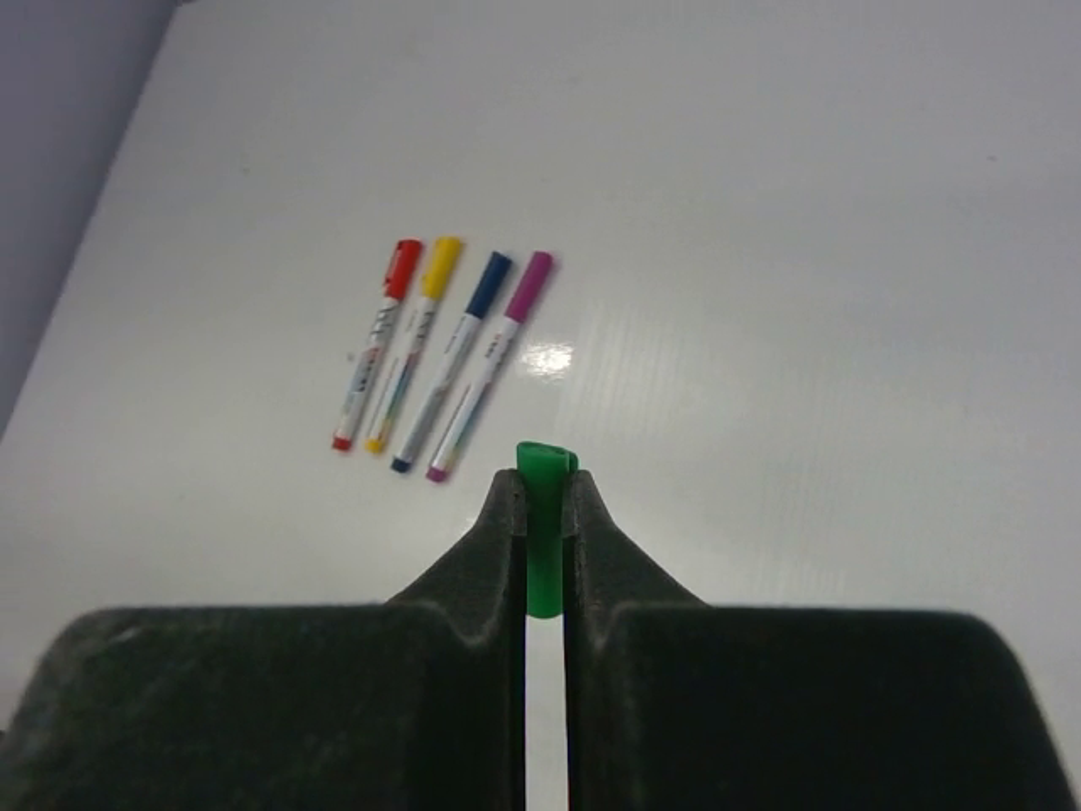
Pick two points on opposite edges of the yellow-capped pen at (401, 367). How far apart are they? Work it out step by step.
Actual size: about 13.9 cm
Opposite edges: (370, 451), (451, 238)
Size in the image = sqrt((451 - 370)^2 + (451 - 238)^2) = 228 px
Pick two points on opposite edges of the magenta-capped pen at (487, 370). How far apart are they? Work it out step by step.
Actual size: about 14.1 cm
Opposite edges: (434, 481), (545, 253)
Size in the image = sqrt((545 - 434)^2 + (481 - 253)^2) = 254 px
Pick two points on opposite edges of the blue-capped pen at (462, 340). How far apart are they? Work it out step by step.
Actual size: about 13.7 cm
Opposite edges: (399, 470), (503, 256)
Size in the image = sqrt((503 - 399)^2 + (470 - 256)^2) = 238 px
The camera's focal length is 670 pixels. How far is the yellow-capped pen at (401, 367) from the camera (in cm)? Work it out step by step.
Distance from the camera = focal length * actual size / size in the image = 670 * 13.9 / 228 = 40.8 cm
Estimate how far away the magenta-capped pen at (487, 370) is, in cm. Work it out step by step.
Distance from the camera = focal length * actual size / size in the image = 670 * 14.1 / 254 = 37.2 cm
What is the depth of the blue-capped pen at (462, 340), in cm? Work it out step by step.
Distance from the camera = focal length * actual size / size in the image = 670 * 13.7 / 238 = 38.6 cm
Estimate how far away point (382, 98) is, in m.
0.495
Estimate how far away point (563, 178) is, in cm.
39.1
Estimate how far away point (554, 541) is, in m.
0.125
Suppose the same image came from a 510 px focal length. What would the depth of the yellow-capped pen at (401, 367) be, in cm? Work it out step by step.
Distance from the camera = focal length * actual size / size in the image = 510 * 13.9 / 228 = 31.1 cm
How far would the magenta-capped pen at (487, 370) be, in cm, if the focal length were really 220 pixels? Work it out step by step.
Distance from the camera = focal length * actual size / size in the image = 220 * 14.1 / 254 = 12.2 cm
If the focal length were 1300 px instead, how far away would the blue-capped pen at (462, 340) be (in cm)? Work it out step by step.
Distance from the camera = focal length * actual size / size in the image = 1300 * 13.7 / 238 = 74.8 cm
